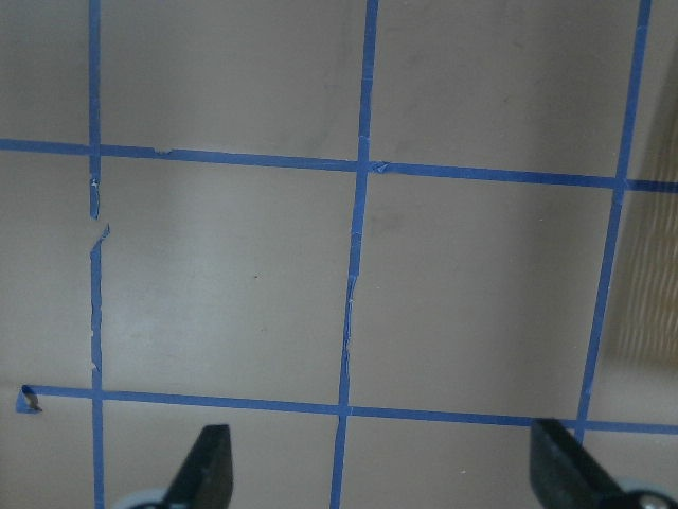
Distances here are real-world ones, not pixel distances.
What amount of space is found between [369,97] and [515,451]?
378mm

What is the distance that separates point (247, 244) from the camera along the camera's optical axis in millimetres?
463

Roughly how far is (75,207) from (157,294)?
0.110 metres

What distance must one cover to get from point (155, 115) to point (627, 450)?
1.858 ft

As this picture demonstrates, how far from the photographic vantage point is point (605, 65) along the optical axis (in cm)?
43.5

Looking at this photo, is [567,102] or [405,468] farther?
[405,468]

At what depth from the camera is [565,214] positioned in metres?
0.457

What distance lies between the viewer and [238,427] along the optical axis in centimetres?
49.4

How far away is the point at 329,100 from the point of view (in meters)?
0.440

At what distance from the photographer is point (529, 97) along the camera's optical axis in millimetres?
439

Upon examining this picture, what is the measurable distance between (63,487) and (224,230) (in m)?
0.324

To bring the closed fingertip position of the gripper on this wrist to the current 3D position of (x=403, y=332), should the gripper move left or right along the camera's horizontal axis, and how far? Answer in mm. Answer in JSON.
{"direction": "right", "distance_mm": 45}

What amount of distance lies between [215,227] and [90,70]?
6.95 inches

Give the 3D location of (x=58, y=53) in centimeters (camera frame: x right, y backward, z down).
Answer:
(-25.6, -43.4, -17.6)

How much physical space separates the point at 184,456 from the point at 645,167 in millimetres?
528

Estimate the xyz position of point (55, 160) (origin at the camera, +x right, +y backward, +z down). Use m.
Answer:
(-0.267, -0.450, -0.083)

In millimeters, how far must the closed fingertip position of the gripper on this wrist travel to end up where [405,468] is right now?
381

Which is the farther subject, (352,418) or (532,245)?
(352,418)

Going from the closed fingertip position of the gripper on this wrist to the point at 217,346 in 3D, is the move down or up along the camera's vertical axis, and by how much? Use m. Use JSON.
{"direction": "down", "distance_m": 0.033}

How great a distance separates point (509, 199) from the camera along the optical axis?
1.492 feet

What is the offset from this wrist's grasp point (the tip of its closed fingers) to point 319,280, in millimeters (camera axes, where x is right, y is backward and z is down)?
(-36, -309, -32)

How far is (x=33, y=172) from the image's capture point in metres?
0.452

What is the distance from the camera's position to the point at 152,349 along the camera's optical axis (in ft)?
1.576

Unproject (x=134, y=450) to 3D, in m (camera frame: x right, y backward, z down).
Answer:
(-0.216, -0.499, 0.203)
